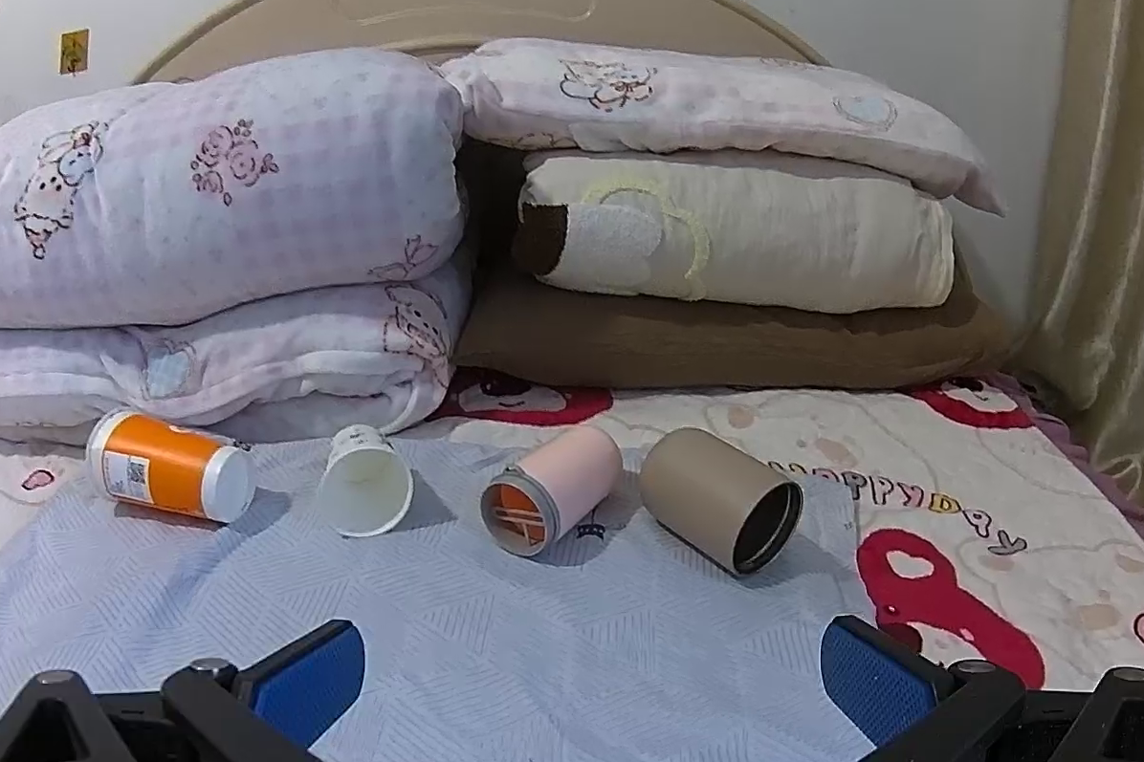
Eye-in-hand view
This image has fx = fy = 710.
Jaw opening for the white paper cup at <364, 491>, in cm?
About 6.8 cm
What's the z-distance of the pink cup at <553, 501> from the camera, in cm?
About 46.8 cm
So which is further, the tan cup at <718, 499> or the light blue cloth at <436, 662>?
The tan cup
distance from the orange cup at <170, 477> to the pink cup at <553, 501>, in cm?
About 29.2 cm
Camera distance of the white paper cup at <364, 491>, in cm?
About 49.5 cm
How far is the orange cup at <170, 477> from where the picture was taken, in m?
About 0.471 m
